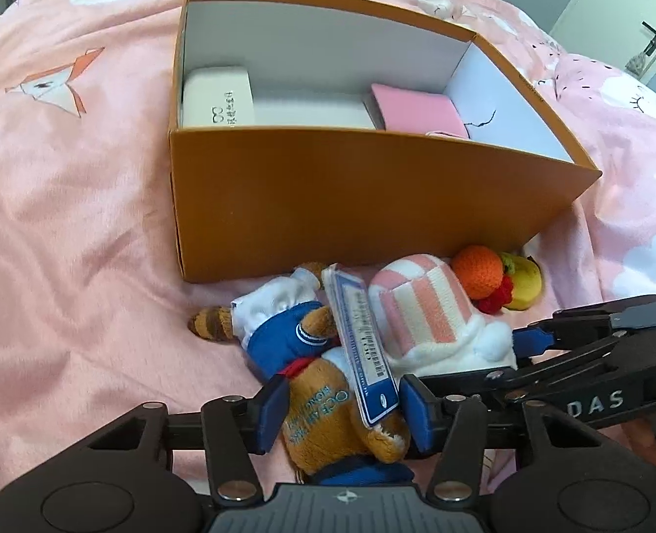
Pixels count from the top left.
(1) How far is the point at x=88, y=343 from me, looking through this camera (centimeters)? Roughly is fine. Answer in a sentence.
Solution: Along the camera's viewing axis, the point at x=88, y=343 is 14 cm out.
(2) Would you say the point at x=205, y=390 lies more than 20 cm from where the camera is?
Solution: no
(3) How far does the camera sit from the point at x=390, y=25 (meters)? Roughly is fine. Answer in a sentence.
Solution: The camera is separated from the point at x=390, y=25 by 0.29 m.
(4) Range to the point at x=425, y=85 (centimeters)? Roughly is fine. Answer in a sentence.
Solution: The distance from the camera to the point at x=425, y=85 is 37 cm.
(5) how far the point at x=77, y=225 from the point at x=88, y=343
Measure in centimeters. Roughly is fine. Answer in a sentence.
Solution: Going straight from the point at x=77, y=225 to the point at x=88, y=343 covers 8 cm.
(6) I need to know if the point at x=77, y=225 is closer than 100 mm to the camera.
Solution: no
